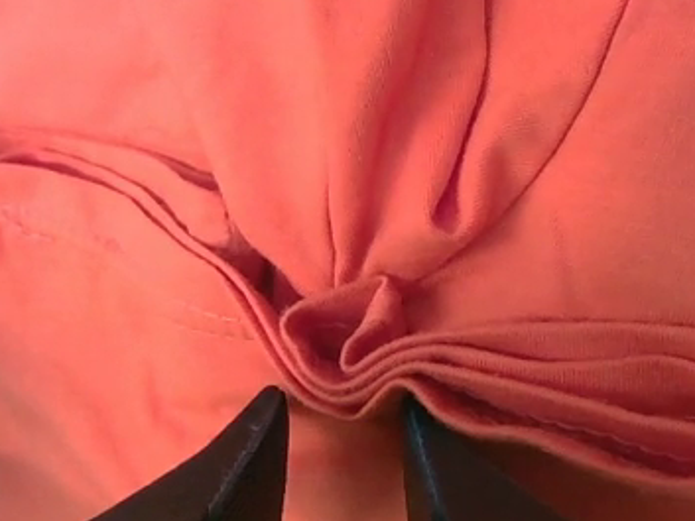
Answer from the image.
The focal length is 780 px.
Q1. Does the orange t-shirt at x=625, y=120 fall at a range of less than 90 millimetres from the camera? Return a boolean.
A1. false

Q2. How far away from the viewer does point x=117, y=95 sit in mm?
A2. It's 181 millimetres away.

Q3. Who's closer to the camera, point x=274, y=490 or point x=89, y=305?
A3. point x=274, y=490

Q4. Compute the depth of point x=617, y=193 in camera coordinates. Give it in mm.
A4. Looks like 116 millimetres.

